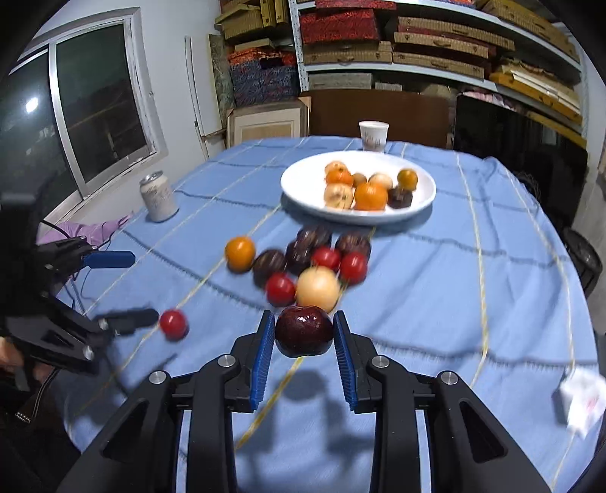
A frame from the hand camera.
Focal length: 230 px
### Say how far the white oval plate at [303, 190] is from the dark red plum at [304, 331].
305 mm

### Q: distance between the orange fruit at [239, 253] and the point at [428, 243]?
232 mm

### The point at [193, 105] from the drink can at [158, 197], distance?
1337 mm

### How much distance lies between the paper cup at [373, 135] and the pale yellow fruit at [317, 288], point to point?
433 mm

